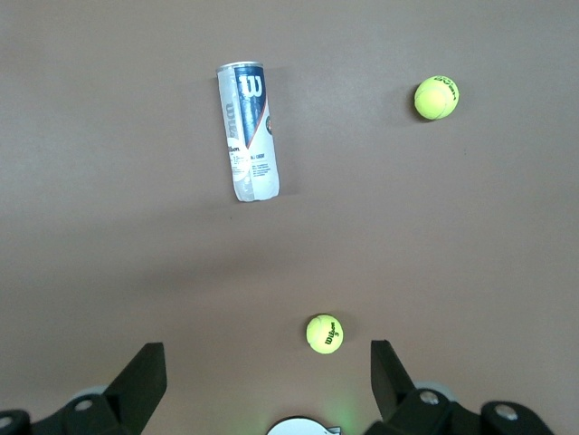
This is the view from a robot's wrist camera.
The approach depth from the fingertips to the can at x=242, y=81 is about 377mm.
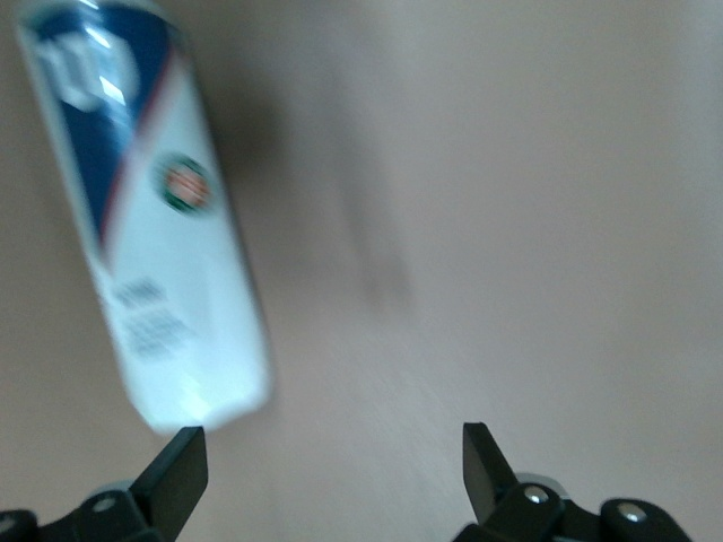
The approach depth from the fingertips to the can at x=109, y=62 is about 33mm.
